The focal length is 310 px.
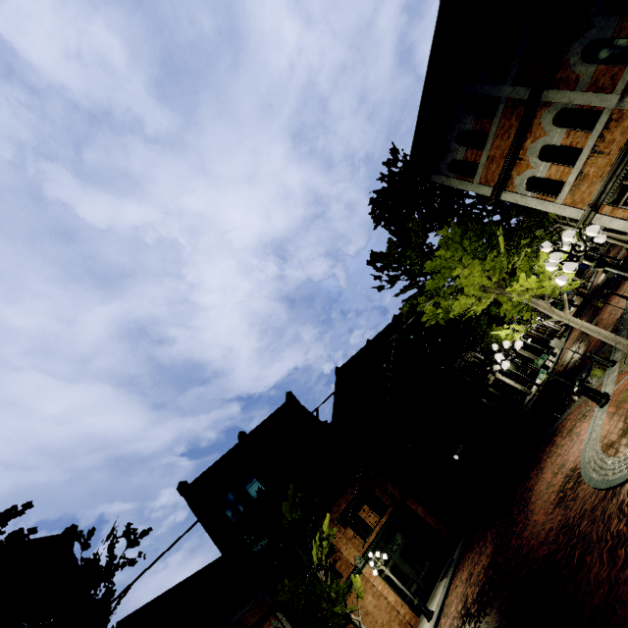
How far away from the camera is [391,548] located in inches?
767

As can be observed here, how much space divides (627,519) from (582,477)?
349 cm

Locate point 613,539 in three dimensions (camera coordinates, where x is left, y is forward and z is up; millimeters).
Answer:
(-6034, 6320, -4533)

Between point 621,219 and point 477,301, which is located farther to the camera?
point 477,301

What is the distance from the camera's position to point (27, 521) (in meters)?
73.1

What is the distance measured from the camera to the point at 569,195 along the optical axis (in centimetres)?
1026

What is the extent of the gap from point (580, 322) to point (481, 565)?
10822 millimetres

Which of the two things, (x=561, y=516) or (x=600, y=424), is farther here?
(x=600, y=424)

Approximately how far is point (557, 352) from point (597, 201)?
22.2 meters

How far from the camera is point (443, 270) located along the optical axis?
12.8m

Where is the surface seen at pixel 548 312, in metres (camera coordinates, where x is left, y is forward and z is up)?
(-8.82, 11.84, 0.06)

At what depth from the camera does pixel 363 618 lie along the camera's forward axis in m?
17.0

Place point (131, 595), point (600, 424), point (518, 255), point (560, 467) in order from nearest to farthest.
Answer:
point (600, 424)
point (560, 467)
point (518, 255)
point (131, 595)

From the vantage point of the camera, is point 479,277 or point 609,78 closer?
point 609,78

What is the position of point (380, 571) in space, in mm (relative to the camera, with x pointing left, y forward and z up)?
(-3929, 18625, -15278)

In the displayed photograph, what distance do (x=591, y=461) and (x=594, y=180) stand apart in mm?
8467

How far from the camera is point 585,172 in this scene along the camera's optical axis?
9734mm

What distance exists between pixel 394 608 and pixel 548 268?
1999cm

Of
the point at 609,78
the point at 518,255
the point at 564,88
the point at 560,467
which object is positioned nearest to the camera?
the point at 609,78

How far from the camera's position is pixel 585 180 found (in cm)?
982

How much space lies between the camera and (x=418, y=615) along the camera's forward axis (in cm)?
1712

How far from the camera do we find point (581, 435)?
1122 centimetres

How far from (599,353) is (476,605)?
40.7 ft
